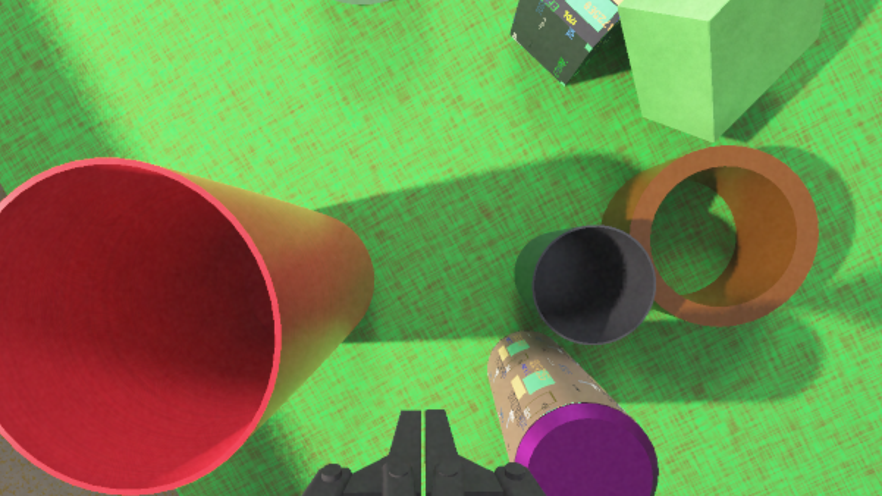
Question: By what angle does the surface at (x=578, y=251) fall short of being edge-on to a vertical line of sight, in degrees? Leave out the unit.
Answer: 90

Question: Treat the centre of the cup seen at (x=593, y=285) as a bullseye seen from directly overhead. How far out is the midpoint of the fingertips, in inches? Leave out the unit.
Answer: 3

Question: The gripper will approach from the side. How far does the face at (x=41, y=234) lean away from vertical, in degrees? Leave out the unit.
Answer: 0

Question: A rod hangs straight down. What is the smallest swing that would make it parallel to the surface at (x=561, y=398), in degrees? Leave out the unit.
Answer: 0

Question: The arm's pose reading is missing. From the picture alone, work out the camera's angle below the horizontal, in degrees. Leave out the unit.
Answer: 88

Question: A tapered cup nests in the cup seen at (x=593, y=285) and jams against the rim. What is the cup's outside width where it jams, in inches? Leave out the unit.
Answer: 2

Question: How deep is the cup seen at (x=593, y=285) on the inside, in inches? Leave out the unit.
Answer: 3

